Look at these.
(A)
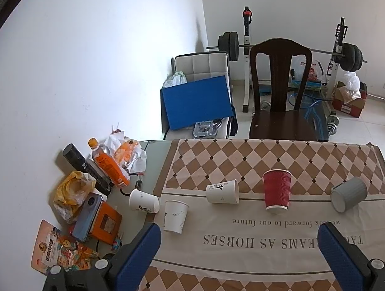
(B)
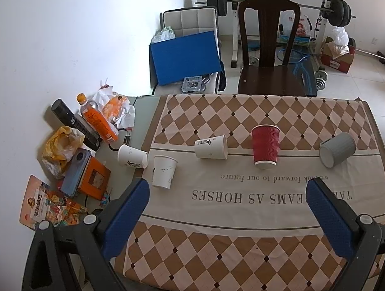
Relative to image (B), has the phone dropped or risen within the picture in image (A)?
dropped
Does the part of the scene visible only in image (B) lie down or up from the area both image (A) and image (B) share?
down
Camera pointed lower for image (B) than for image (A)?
yes
